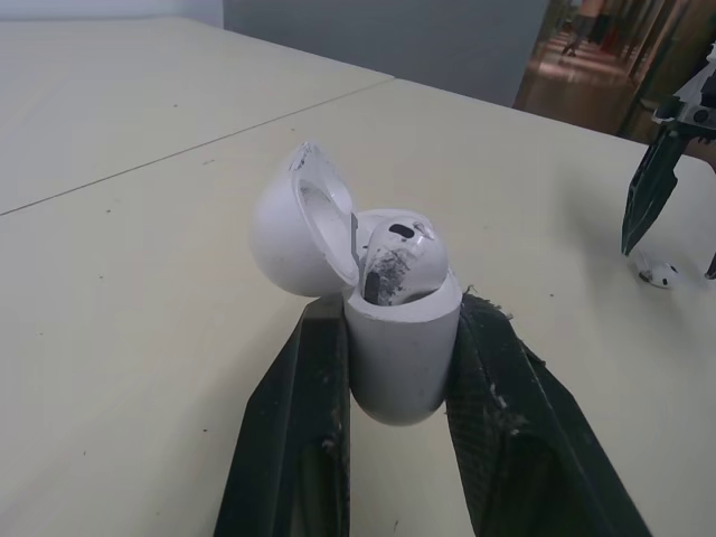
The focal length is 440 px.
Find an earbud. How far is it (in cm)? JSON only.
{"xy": [406, 265], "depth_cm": 7.1}
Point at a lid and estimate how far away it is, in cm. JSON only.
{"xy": [304, 220], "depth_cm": 6.9}
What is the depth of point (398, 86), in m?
0.556
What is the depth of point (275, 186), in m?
0.073
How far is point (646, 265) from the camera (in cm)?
27.4
